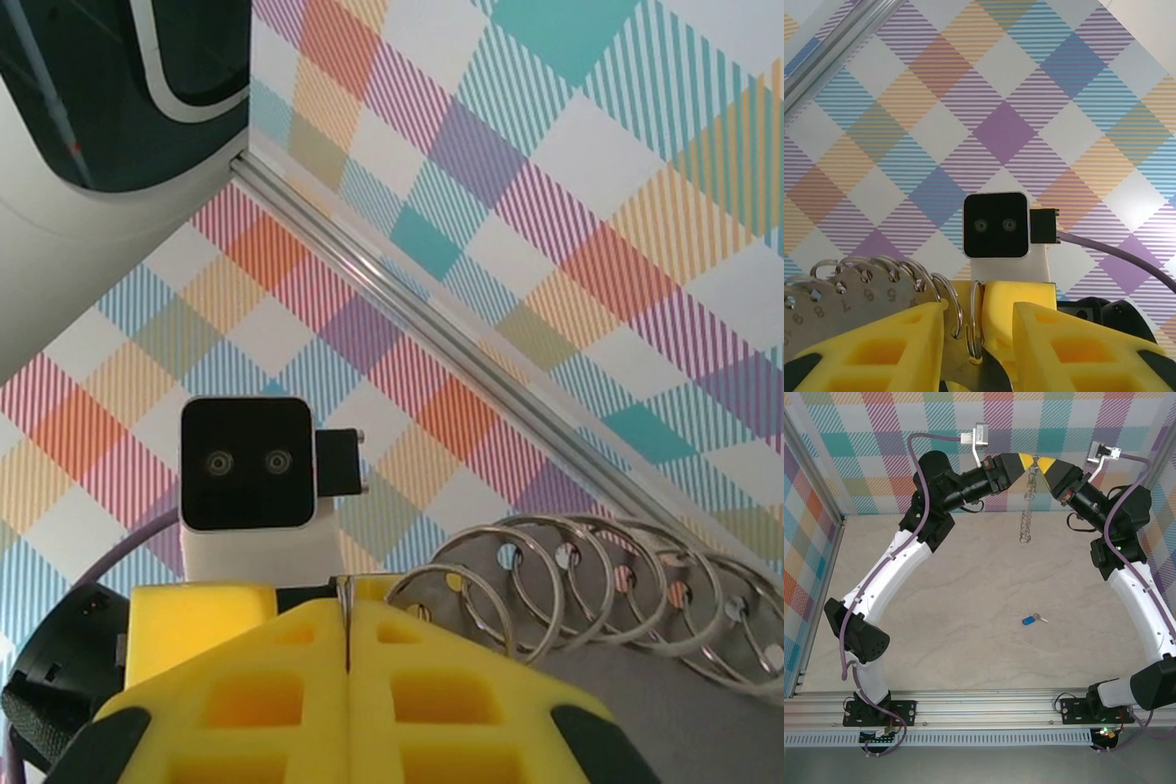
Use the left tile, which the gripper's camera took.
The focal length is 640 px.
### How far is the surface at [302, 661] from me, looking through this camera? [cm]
7.2

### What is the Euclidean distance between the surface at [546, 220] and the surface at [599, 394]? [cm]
24.9

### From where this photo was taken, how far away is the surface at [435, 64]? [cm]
57.1

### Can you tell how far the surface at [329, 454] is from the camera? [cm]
20.4

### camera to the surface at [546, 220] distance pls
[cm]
62.9

